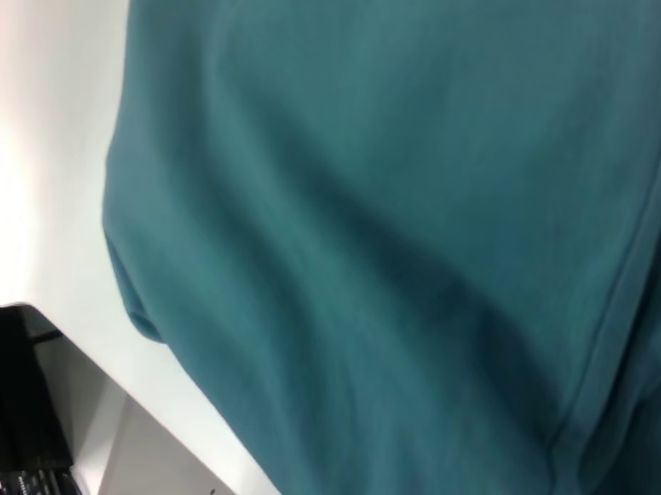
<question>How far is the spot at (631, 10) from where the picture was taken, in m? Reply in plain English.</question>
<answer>Seen from the camera, the spot at (631, 10) lies at a depth of 0.212 m.</answer>
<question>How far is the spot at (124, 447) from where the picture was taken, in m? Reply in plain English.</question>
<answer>Seen from the camera, the spot at (124, 447) lies at a depth of 0.781 m.</answer>
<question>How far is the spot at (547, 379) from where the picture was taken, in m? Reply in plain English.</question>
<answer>Seen from the camera, the spot at (547, 379) lies at a depth of 0.222 m.</answer>
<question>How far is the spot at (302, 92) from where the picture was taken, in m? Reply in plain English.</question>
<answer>Seen from the camera, the spot at (302, 92) lies at a depth of 0.264 m.</answer>
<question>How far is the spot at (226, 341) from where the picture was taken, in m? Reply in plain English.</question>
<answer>Seen from the camera, the spot at (226, 341) lies at a depth of 0.272 m.</answer>
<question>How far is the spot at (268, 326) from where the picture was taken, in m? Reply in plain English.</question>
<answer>Seen from the camera, the spot at (268, 326) lies at a depth of 0.258 m.</answer>
